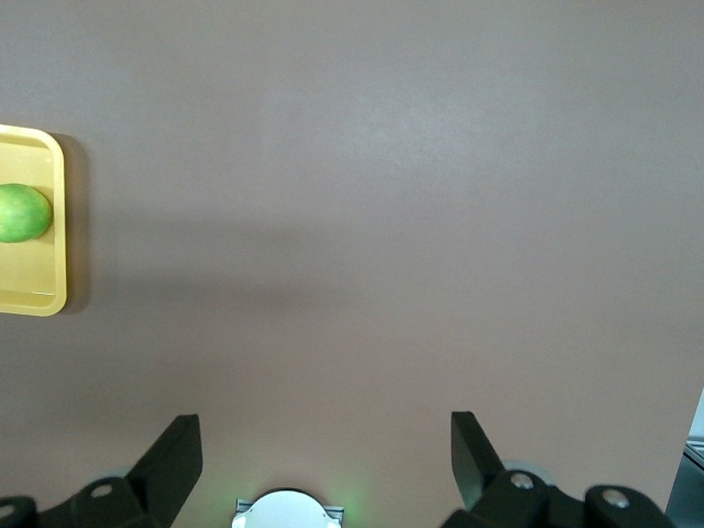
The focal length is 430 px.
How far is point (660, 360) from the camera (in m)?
0.700
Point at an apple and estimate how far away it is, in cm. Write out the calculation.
Position in the image: (22, 212)
Edge pixels: (26, 185), (26, 240)
Span in the image = 240 - 185 = 55 px
True span ≈ 7.4 cm
Depth = focal length · true span / span in the image = 430 · 7.4 / 55 = 57.9 cm
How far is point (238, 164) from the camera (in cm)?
60.8
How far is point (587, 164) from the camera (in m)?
0.625
